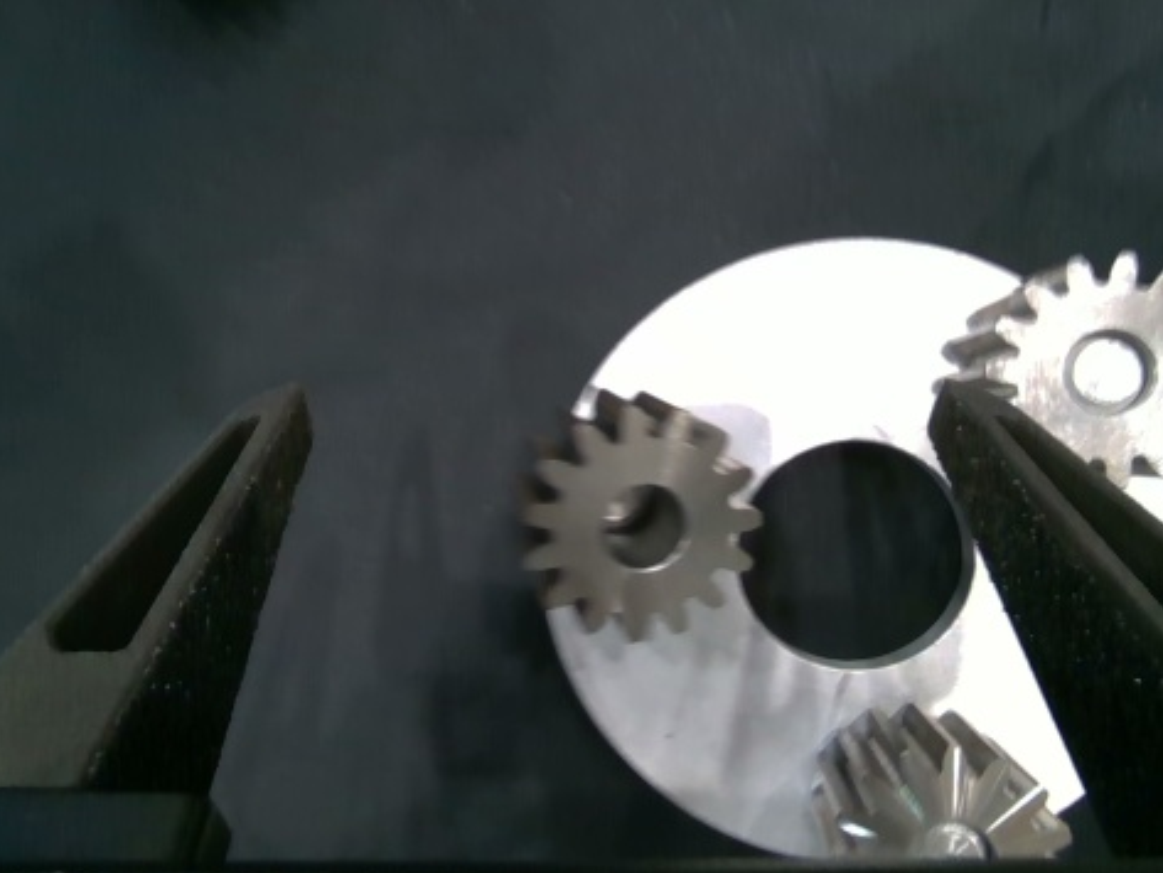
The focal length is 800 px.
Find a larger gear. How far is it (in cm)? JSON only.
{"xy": [1085, 345], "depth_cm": 14.4}
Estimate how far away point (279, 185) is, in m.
0.208
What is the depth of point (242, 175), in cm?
21.0
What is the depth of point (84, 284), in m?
0.217
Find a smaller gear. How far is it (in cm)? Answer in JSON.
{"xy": [638, 520], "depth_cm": 16.2}
